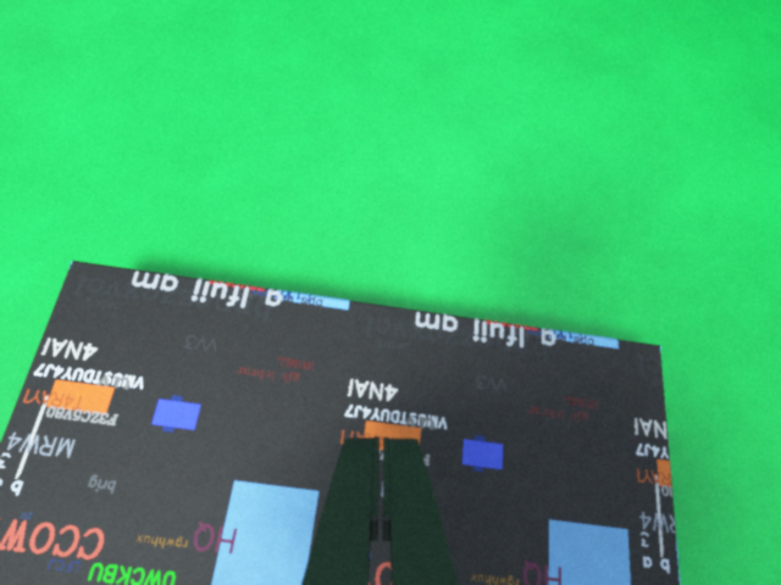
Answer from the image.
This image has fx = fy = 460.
Operator: How far ahead of the fingertips, in the direction they point, is the point at column 103, row 127? (in centimeters) Roughly is fine.
Robot: 10 cm
Operator: How far ahead of the fingertips, in the direction they point, is the box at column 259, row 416? (in centimeters) Roughly is fine.
Robot: 2 cm
Operator: How far ahead of the fingertips, in the direction they point, is the point at column 475, row 195? (in centimeters) Roughly is fine.
Robot: 9 cm
Operator: In its own camera frame, must the tool tip rise or drop to point straight at the point at column 79, row 491?
Robot: Down
Operator: To get the point at column 475, row 195 straight ahead of the gripper, up or down in its camera view?
Robot: Up
Operator: Gripper needs to go left or right to reach the point at column 79, row 491?
Robot: Left
Operator: Give me the depth of the point at column 79, row 491. (in centimeters) Roughly is fine.
Robot: 12 cm
